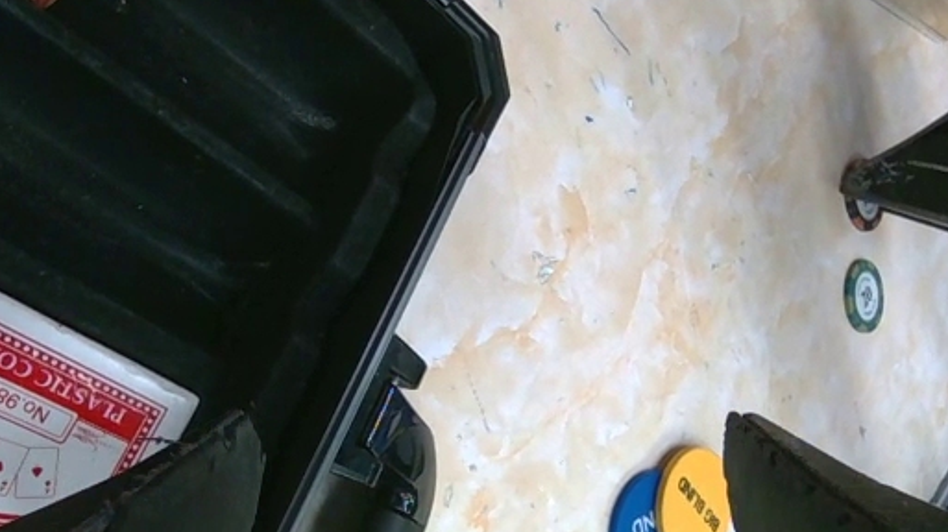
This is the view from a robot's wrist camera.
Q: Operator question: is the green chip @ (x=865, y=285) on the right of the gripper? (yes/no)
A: yes
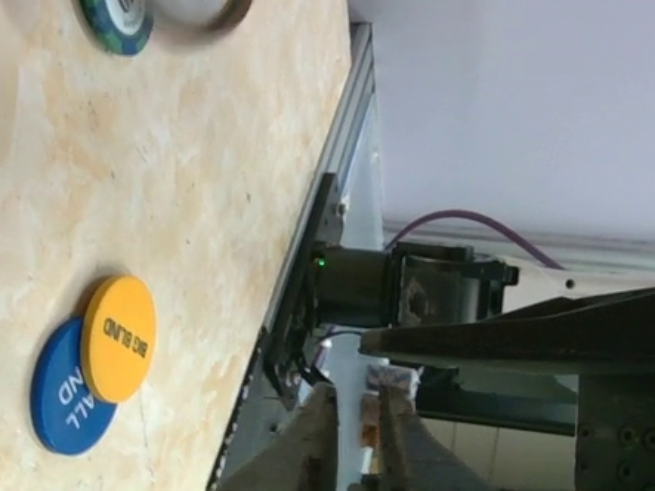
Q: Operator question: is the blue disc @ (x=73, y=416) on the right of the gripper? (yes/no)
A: no
